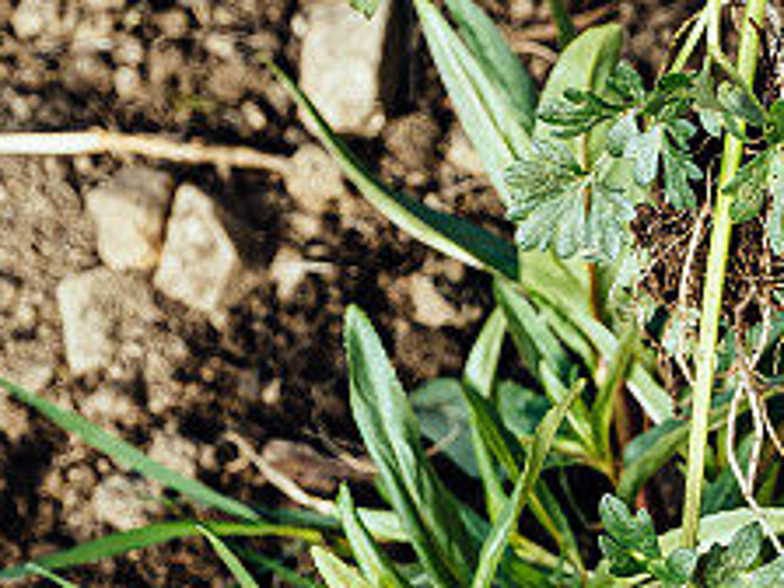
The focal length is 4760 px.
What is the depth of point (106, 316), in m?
1.086
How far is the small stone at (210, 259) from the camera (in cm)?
108.5
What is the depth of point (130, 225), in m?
1.090
